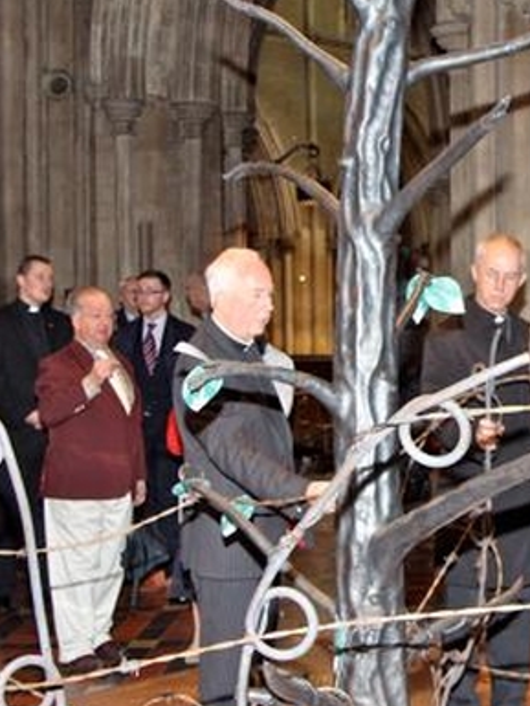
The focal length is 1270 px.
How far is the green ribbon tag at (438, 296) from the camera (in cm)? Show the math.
Opposite edges: (405, 298), (464, 298)
True size ≈ 9.3 cm
Size in the image = 464 − 405 = 59 px
Depth = focal length × true size ÷ size in the image = 1270 × 9.3 ÷ 59 = 200.2 cm
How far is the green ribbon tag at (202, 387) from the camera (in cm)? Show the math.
Opposite edges: (217, 376), (190, 410)
True size ≈ 6.2 cm
Size in the image = √((217 − 190)² + (410 − 376)²) = 43 px
Depth = focal length × true size ÷ size in the image = 1270 × 6.2 ÷ 43 = 183.1 cm
